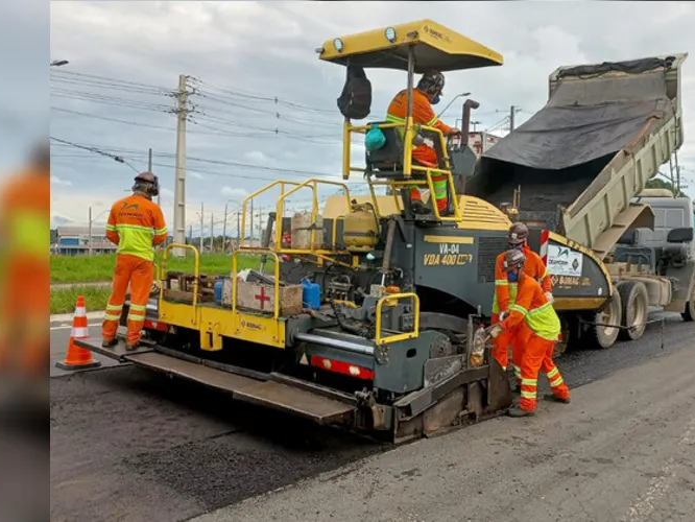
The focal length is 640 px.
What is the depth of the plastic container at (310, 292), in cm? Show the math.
Edge pixels: (309, 278), (311, 309)
Actual span ≈ 27.0 cm
Span in the image = √((311 - 309)² + (309 - 278)²) = 31 px
Distance from the camera = focal length × actual span / span in the image = 640 × 27.0 / 31 = 557.4 cm
